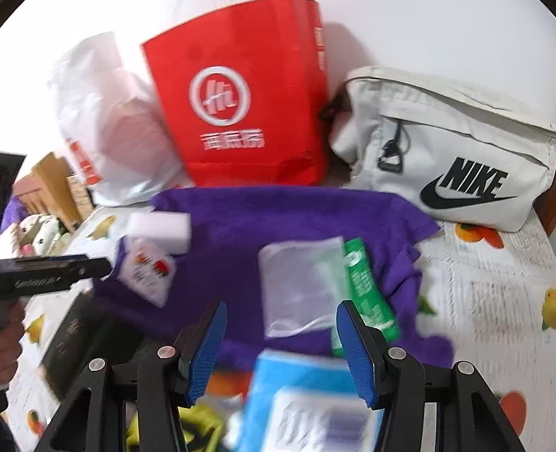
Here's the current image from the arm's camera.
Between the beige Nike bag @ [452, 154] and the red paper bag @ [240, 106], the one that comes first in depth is the beige Nike bag.
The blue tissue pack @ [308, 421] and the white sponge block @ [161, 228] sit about 25.9 centimetres from each other.
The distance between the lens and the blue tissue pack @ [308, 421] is 10.8 centimetres.
